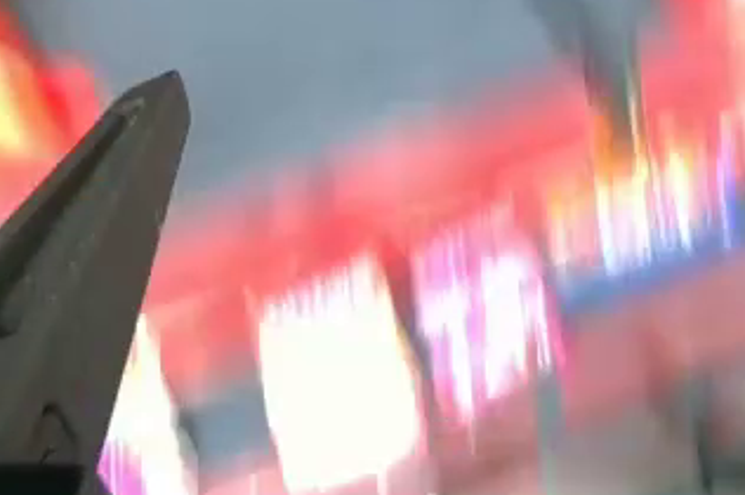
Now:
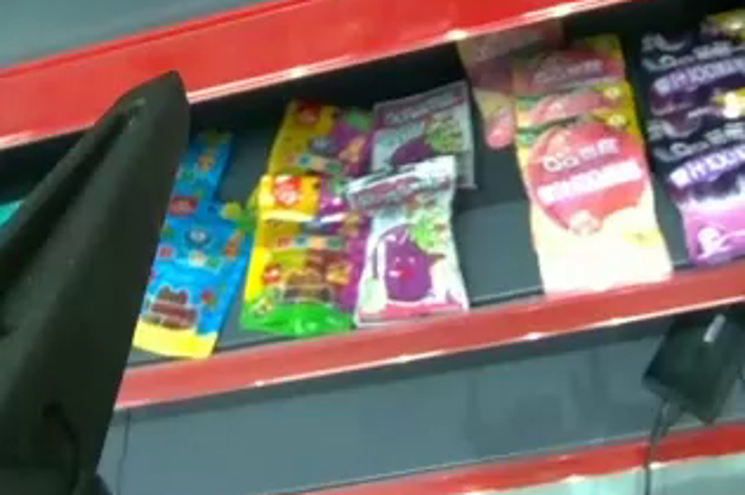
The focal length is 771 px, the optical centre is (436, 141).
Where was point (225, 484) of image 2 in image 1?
out of view
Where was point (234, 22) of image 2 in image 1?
out of view
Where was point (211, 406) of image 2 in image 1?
out of view
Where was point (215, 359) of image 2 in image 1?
out of view
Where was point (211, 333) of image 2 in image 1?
out of view
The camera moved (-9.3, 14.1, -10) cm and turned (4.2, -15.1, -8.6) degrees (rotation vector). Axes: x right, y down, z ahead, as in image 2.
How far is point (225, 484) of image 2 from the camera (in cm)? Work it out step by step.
Match in image 1: out of view, so can't triangulate
Depth ~ 103.5 cm
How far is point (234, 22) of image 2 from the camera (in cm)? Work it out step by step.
Match in image 1: out of view, so can't triangulate
Depth ~ 36.6 cm
